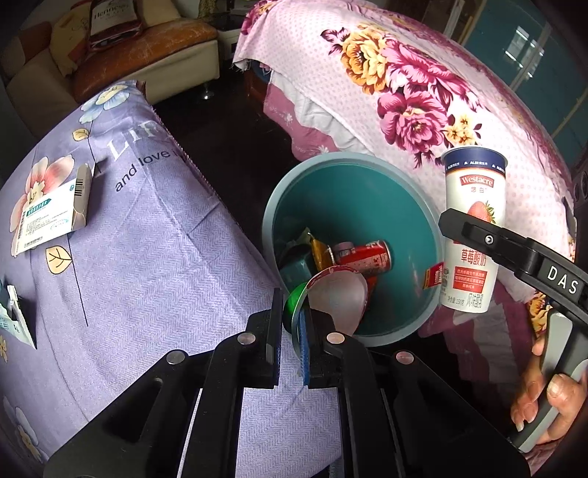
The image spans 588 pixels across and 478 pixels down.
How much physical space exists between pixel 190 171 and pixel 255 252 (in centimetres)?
10.2

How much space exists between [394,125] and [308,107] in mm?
214

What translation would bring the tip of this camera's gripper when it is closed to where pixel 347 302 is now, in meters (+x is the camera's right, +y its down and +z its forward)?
(0.036, 0.004, 0.000)

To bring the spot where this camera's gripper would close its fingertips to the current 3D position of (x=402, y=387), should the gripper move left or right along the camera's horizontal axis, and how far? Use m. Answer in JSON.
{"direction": "right", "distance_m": 0.037}

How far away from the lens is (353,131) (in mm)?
398

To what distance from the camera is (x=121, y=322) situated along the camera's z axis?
12.8 cm

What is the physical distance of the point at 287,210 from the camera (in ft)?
0.921

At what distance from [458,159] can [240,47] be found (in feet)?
2.240

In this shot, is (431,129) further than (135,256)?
Yes

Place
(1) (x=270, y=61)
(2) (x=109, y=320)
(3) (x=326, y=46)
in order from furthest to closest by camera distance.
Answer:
(1) (x=270, y=61)
(3) (x=326, y=46)
(2) (x=109, y=320)

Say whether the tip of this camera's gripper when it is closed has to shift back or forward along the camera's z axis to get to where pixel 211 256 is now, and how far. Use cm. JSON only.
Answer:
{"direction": "forward", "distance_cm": 2.4}

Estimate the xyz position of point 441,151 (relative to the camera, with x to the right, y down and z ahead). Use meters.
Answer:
(0.240, -0.136, 0.273)

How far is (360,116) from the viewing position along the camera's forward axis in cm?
36.1

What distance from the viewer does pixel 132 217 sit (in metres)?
0.160

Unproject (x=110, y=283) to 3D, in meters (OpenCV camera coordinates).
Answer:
(-0.142, 0.035, 0.137)

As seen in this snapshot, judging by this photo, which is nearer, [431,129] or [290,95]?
[431,129]

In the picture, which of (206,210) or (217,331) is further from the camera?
(206,210)

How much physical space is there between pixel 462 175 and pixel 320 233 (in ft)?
1.076

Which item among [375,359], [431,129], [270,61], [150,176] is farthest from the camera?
[270,61]

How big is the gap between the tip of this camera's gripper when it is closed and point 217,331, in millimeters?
53

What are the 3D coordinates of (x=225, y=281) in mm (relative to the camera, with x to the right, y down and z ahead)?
(-42, 29, 147)

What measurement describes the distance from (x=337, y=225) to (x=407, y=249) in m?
0.145

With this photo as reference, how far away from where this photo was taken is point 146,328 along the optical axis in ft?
0.427

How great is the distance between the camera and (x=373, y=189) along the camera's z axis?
315mm

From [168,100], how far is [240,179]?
69.7 cm

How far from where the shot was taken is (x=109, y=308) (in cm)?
13.0

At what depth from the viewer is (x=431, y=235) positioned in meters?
0.260
